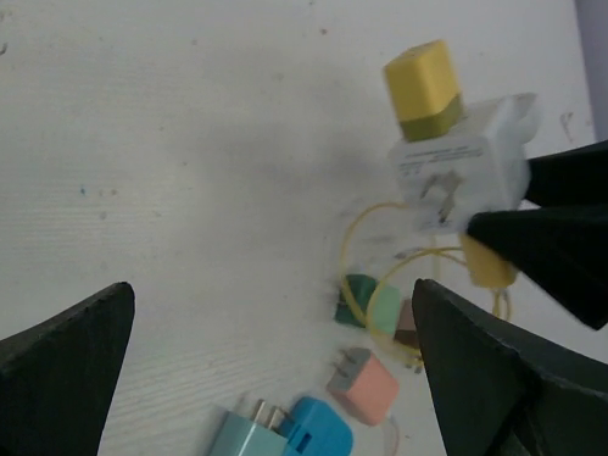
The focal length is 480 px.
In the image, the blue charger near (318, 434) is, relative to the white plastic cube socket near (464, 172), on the left.
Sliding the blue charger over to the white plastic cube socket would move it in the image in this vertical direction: up.
